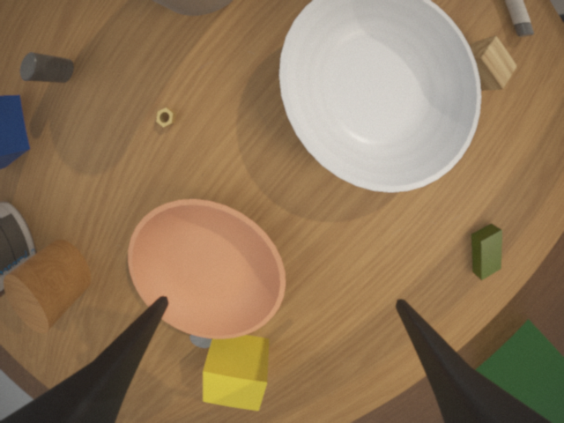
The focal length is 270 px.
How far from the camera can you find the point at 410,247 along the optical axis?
0.165 meters

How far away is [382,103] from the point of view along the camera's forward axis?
13.3 cm

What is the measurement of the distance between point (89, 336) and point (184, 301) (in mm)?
142

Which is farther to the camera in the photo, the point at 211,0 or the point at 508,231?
the point at 508,231

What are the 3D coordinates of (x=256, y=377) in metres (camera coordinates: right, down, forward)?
(-0.016, 0.109, 0.152)

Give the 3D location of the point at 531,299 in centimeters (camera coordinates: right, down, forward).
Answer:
(168.0, 59.0, 118.3)

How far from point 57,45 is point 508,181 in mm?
343

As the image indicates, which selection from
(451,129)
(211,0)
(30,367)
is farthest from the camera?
(30,367)

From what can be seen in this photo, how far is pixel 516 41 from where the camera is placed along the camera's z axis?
0.376 feet

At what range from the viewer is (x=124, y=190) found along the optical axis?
0.500ft

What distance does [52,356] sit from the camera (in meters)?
0.221

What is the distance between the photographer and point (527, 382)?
0.952 metres

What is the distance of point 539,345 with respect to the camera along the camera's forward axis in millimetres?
1041

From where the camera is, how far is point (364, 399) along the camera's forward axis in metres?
0.225

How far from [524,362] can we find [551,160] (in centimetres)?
198.1

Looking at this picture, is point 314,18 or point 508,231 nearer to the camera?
point 314,18

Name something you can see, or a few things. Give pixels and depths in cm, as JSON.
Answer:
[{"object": "bowl", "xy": [381, 90], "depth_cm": 13.0}, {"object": "coin", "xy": [200, 341], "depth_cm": 19.0}, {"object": "cylinder", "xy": [46, 68], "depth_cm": 9.9}, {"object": "cube", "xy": [236, 372], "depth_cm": 15.3}, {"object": "nut", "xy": [161, 115], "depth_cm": 13.5}, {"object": "block", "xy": [486, 251], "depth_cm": 15.3}]

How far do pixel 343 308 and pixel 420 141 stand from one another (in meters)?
0.124
